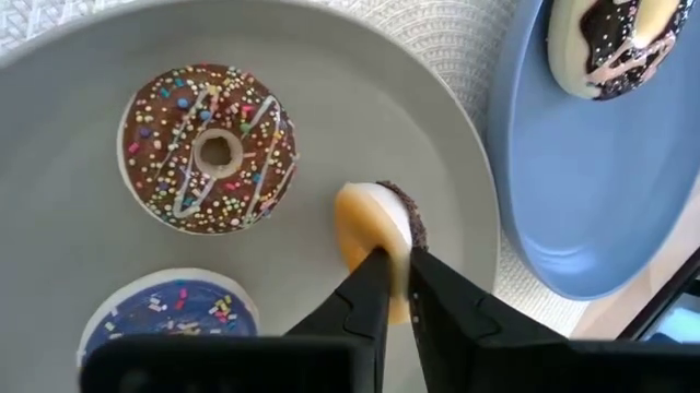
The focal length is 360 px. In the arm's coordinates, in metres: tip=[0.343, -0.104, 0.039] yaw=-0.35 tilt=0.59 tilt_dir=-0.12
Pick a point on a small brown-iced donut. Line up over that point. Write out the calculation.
Small brown-iced donut: at (377, 223)
Where the gripper would land: (325, 230)
Error right in the picture ≈ -0.005 m, ignoring height (the point only appears right of the landing spot because of the viewpoint)
Error up in the picture ≈ 0.014 m
Picture right, in the arm's axes = (cos(yaw), sin(yaw)) = (cos(-0.35), sin(-0.35)) = (0.939, -0.343)
Picture up, in the arm's axes = (-sin(yaw), cos(yaw)) = (0.343, 0.939)
Move = error right × picture right + error up × picture up = -0.005 × (0.939, -0.343) + 0.014 × (0.343, 0.939) = (0.000, 0.015) m
Target = tip + move = (0.343, -0.104) + (0.000, 0.015) = (0.343, -0.089) m
Length of the move = √(0.000² + 0.015²) = 0.015 m
Lined up to begin with (within 0.02 m)? 0.015 < 0.02, so yes
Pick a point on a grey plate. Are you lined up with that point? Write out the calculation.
Grey plate: at (66, 164)
Where the gripper would land: (325, 230)
Error right in the picture ≈ -0.078 m
Error up in the picture ≈ 0.032 m
Picture right, in the arm's axes = (cos(yaw), sin(yaw)) = (cos(-0.35), sin(-0.35)) = (0.939, -0.343)
Picture up, in the arm's axes = (-sin(yaw), cos(yaw)) = (0.343, 0.939)
Move = error right × picture right + error up × picture up = -0.078 × (0.939, -0.343) + 0.032 × (0.343, 0.939) = (-0.062, 0.057) m
Target = tip + move = (0.343, -0.104) + (-0.062, 0.057) = (0.281, -0.047) m
Length of the move = √((-0.062)² + 0.057²) = 0.084 m
Lined up (within 0.02 m)? 0.084 ≥ 0.02, so no
